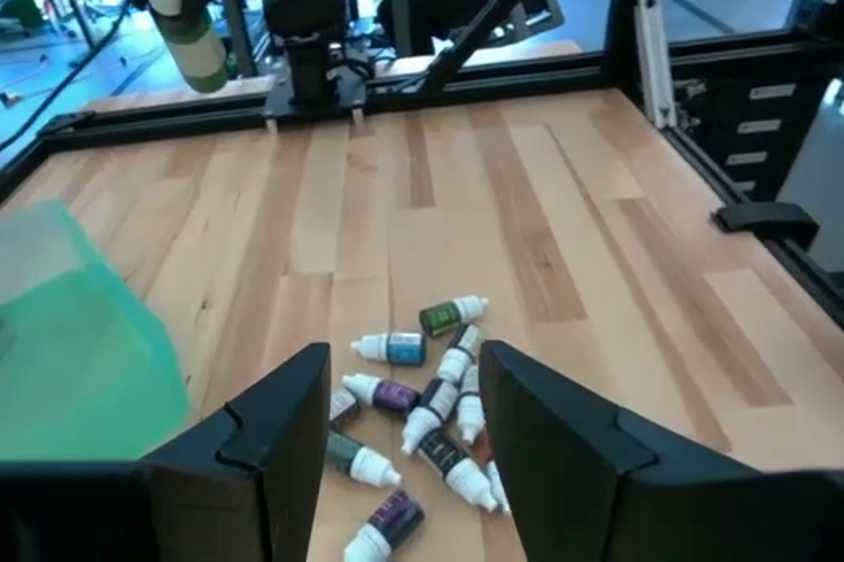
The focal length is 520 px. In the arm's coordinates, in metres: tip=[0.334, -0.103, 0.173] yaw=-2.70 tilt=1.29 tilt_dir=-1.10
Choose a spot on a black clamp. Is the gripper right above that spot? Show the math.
Black clamp: pixel (778, 221)
Spot straight below the gripper: below the image
Offset right in the image: about 0.286 m
Offset up in the image: about 0.257 m
Image right, in the arm's axes = (cos(yaw), sin(yaw)) = (cos(-2.70), sin(-2.70)) = (-0.904, -0.427)
Image up, in the arm's axes = (-sin(yaw), cos(yaw)) = (0.427, -0.904)
Move = offset right * image right + offset up * image up = 0.286 * (-0.904, -0.427) + 0.257 * (0.427, -0.904) = (-0.149, -0.354) m
Target = tip + move = (0.334, -0.103) + (-0.149, -0.354) = (0.185, -0.457) m
Length of the move = sqrt((-0.149)^2 + (-0.354)^2) = 0.384 m
Lined up (within 0.02 m)? 0.384 >= 0.02, so no
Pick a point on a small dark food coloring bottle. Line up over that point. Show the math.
Small dark food coloring bottle: pixel (398, 516)
Spot straight below the gripper: below the image
Offset right in the image: about -0.008 m
Offset up in the image: about 0.056 m
Image right, in the arm's axes = (cos(yaw), sin(yaw)) = (cos(-2.70), sin(-2.70)) = (-0.904, -0.427)
Image up, in the arm's axes = (-sin(yaw), cos(yaw)) = (0.427, -0.904)
Move = offset right * image right + offset up * image up = -0.008 * (-0.904, -0.427) + 0.056 * (0.427, -0.904) = (0.031, -0.047) m
Target = tip + move = (0.334, -0.103) + (0.031, -0.047) = (0.365, -0.150) m
Length of the move = sqrt(0.031^2 + (-0.047)^2) = 0.056 m
Lined up before the move (within 0.02 m)? 0.056 >= 0.02, so no
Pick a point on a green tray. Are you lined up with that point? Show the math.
Green tray: pixel (65, 390)
Spot straight below the gripper: below the image
Offset right in the image: about -0.234 m
Offset up in the image: about 0.165 m
Image right, in the arm's axes = (cos(yaw), sin(yaw)) = (cos(-2.70), sin(-2.70)) = (-0.904, -0.427)
Image up, in the arm's axes = (-sin(yaw), cos(yaw)) = (0.427, -0.904)
Move = offset right * image right + offset up * image up = -0.234 * (-0.904, -0.427) + 0.165 * (0.427, -0.904) = (0.282, -0.049) m
Target = tip + move = (0.334, -0.103) + (0.282, -0.049) = (0.616, -0.152) m
Length of the move = sqrt(0.282^2 + (-0.049)^2) = 0.286 m
Lined up (within 0.02 m)? 0.286 >= 0.02, so no
